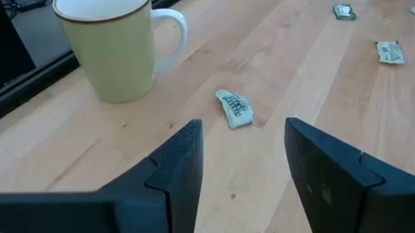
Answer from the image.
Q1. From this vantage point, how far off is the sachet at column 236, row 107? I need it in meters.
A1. Depth: 0.323m.

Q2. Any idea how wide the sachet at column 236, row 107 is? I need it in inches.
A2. Probably around 1.2in.

